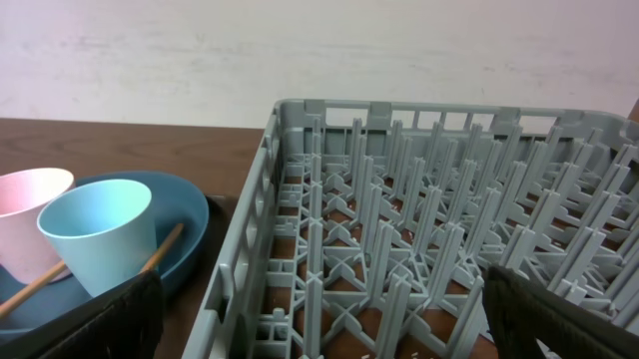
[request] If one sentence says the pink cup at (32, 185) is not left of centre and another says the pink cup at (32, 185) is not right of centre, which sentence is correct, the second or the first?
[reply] the second
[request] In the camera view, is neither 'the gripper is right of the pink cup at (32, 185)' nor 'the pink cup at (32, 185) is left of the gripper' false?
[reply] yes
